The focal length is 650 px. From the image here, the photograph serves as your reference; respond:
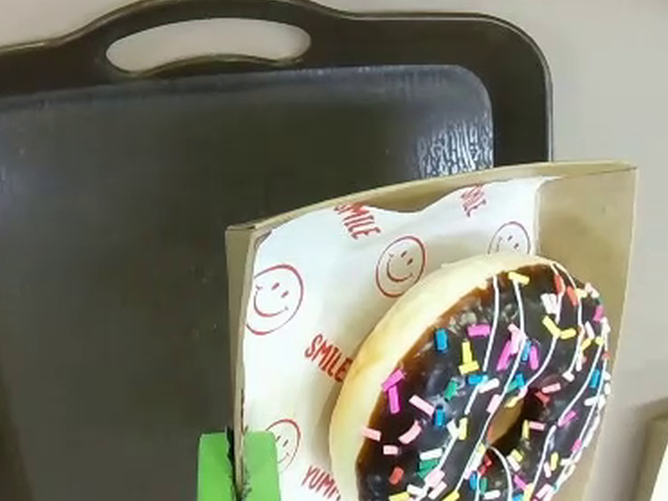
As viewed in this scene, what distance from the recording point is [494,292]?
15.4 centimetres

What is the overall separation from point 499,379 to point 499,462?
0.092 ft

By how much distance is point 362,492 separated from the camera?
153mm

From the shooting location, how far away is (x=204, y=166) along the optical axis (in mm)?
281

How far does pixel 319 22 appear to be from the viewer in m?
0.251

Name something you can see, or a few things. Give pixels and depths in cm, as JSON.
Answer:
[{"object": "purple donut", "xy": [492, 395], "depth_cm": 15.7}, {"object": "carried box", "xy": [312, 298], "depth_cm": 15.1}]

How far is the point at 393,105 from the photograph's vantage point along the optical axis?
0.936ft

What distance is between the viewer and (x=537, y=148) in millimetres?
274

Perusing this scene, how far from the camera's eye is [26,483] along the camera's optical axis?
0.305m

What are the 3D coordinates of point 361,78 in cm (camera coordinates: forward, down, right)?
(28.0, -7.6, 1.3)

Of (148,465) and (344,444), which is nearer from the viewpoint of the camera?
(344,444)

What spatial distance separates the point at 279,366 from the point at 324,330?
0.014 meters

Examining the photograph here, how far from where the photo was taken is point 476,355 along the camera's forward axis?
0.498 ft

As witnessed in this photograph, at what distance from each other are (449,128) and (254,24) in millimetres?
98

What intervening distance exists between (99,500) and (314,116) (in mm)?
225

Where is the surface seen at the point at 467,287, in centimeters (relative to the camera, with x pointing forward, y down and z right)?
(15.4, 0.9, 3.2)

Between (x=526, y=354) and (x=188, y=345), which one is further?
(x=188, y=345)

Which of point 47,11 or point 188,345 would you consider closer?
point 47,11
